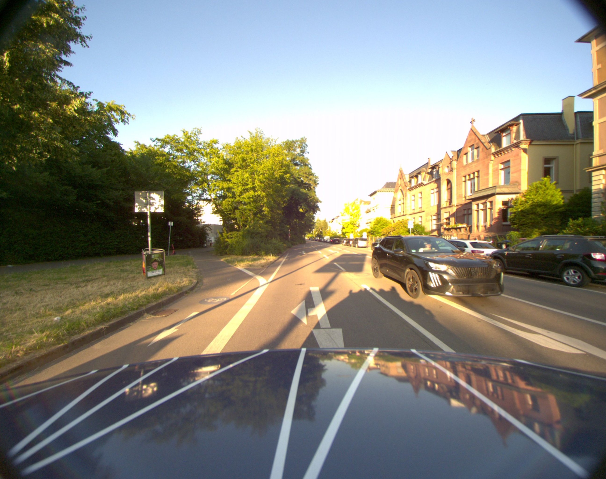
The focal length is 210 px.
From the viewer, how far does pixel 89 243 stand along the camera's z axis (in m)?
16.0

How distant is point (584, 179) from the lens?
1934 centimetres

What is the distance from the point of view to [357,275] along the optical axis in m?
9.10

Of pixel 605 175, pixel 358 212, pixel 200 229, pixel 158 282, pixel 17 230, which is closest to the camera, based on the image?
pixel 158 282

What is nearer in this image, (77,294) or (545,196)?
(77,294)

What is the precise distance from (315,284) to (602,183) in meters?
19.9

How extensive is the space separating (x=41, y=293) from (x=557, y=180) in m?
34.6

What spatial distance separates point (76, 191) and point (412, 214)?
142 ft

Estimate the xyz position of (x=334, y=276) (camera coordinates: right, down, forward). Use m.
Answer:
(1.30, 1.46, 9.12)

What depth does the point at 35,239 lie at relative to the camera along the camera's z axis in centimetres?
1294

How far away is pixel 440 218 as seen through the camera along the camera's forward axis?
1227 inches

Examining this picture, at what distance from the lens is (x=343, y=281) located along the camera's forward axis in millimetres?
8005

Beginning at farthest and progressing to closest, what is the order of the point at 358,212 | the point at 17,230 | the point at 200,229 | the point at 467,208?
the point at 358,212, the point at 200,229, the point at 467,208, the point at 17,230

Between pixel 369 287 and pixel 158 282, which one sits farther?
pixel 158 282

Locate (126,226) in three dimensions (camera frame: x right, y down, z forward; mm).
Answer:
(-15940, -1344, 19130)

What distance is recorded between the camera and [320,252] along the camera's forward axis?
952 inches

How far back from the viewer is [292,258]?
58.5ft

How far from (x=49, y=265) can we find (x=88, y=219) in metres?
4.23

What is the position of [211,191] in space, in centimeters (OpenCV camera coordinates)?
(-788, -423, 1809)

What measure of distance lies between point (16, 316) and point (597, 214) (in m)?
26.5

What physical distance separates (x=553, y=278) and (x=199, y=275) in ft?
44.0

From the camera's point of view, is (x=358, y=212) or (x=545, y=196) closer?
(x=545, y=196)

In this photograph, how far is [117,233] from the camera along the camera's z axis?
17894 mm
